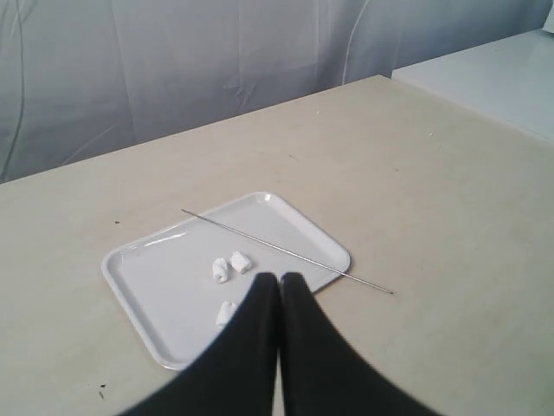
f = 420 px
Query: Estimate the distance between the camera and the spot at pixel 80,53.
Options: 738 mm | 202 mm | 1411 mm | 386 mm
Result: 738 mm
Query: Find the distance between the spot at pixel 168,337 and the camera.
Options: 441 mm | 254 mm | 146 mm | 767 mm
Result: 441 mm
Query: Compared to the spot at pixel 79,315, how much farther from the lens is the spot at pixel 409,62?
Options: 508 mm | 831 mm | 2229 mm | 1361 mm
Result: 831 mm
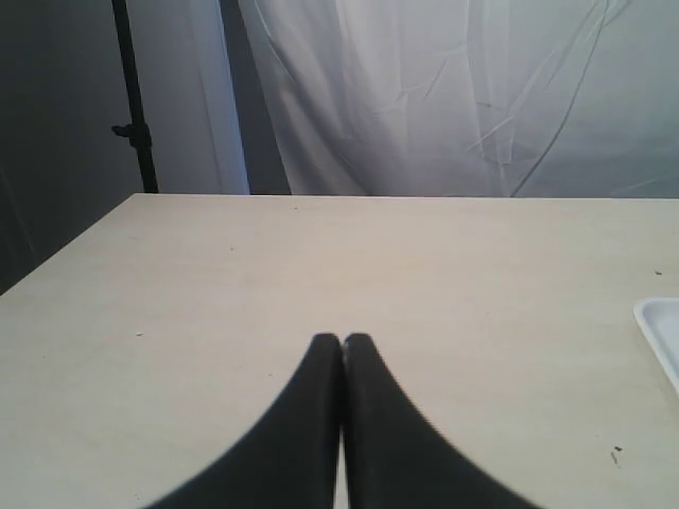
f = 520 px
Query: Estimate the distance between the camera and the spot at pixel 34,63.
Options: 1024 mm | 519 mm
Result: 1024 mm
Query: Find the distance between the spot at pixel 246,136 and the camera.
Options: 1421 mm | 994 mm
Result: 994 mm
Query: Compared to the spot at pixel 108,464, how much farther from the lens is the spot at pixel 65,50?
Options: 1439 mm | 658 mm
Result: 658 mm
